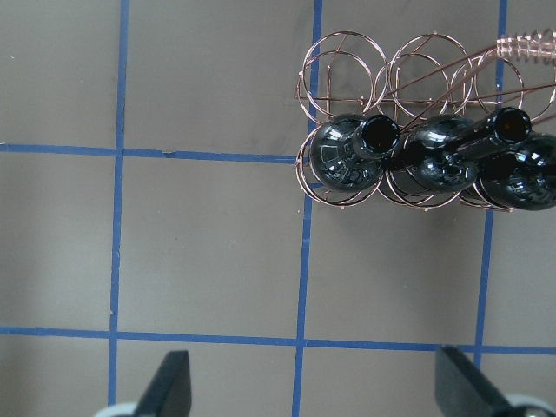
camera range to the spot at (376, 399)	21.0 inches.
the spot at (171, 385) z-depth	4.7 inches.
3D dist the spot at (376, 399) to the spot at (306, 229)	9.7 inches.
